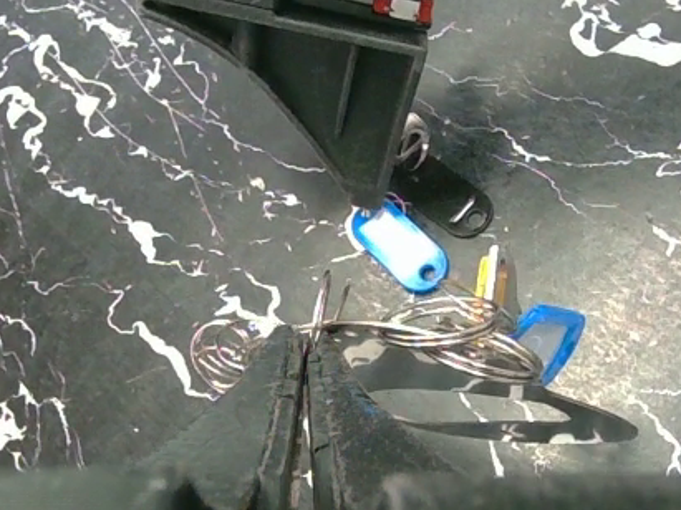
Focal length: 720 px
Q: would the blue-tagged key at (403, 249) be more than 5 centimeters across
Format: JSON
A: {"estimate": false}
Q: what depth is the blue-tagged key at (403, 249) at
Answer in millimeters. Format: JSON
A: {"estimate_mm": 298}
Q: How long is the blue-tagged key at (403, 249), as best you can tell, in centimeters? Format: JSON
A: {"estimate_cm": 4.6}
